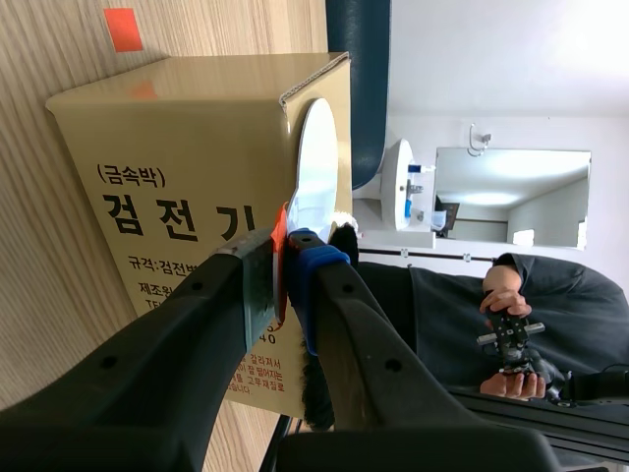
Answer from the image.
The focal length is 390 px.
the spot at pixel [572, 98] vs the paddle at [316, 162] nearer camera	the paddle at [316, 162]
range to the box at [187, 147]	14.0 centimetres
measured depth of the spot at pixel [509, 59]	186.8 centimetres
